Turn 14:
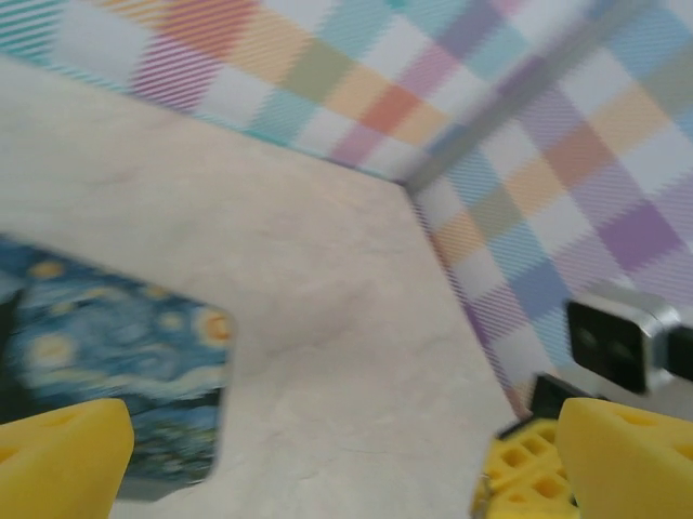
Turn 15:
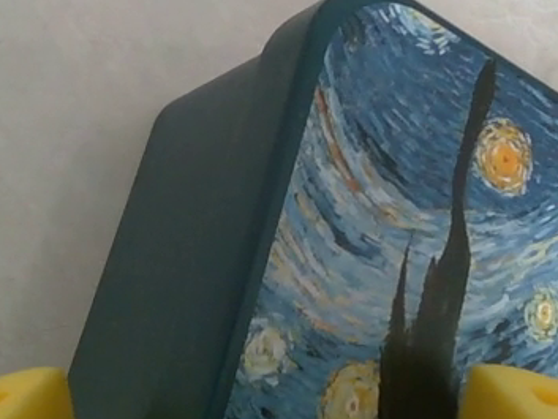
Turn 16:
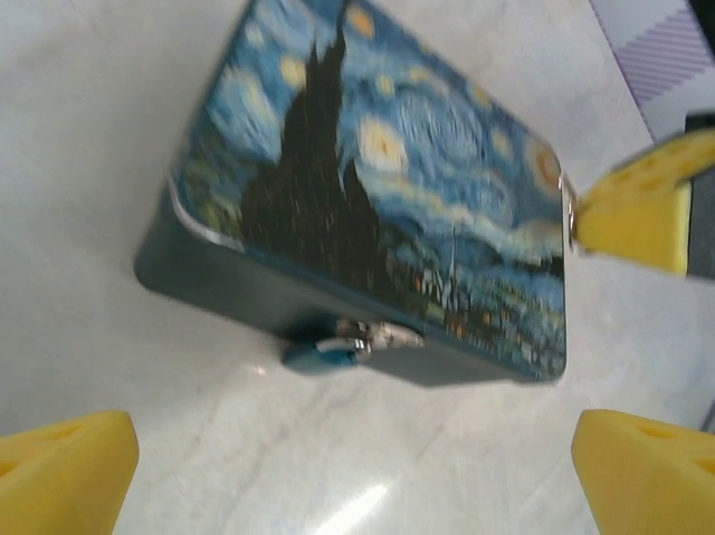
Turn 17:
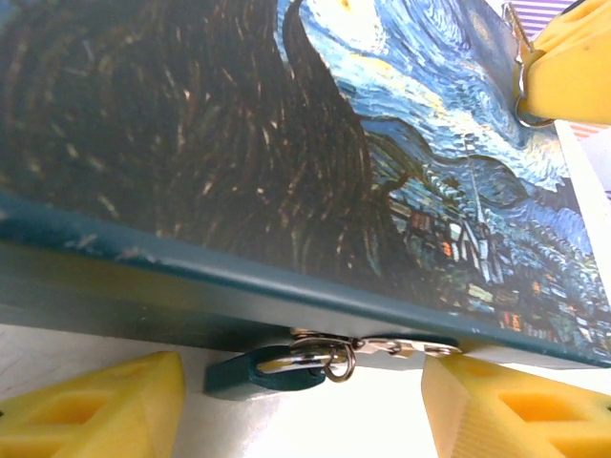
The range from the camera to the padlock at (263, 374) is 8.8 centimeters.
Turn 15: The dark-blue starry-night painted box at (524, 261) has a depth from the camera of 10.4 centimeters.
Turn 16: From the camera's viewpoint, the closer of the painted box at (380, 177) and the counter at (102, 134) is the painted box.
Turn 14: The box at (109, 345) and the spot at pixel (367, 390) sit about 31.9 centimeters from each other.
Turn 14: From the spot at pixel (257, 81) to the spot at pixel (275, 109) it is 6.1 centimeters.
